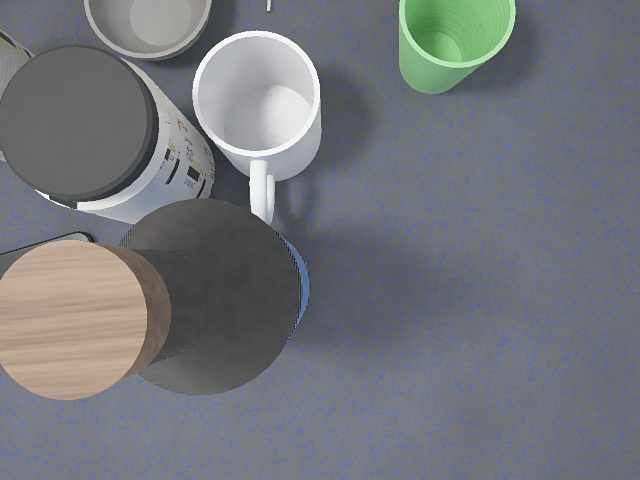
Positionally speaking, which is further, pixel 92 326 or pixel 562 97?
pixel 562 97

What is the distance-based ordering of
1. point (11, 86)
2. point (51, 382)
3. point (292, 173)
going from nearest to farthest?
point (51, 382) → point (11, 86) → point (292, 173)

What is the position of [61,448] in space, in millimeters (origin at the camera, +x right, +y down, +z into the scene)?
(-180, 145, 405)

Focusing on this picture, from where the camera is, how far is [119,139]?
0.887 ft

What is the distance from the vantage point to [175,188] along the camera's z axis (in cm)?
33.1

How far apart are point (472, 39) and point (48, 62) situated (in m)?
0.264

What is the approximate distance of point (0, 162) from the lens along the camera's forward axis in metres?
0.417

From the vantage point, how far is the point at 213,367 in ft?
0.634

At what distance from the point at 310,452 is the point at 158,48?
304 mm

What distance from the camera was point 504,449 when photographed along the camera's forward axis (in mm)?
402

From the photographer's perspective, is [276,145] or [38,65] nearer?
[38,65]

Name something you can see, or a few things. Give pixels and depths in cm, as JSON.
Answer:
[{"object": "bottle", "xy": [136, 305], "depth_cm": 11.0}, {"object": "cup", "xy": [450, 39], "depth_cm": 41.5}]

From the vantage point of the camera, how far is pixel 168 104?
0.302m

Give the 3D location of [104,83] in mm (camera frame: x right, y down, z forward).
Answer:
(-101, -73, 272)

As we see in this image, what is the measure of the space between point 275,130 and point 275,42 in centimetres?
8.6

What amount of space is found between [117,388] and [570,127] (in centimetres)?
36.9

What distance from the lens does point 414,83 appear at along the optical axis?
0.403 metres

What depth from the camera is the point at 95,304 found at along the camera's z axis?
11.0cm
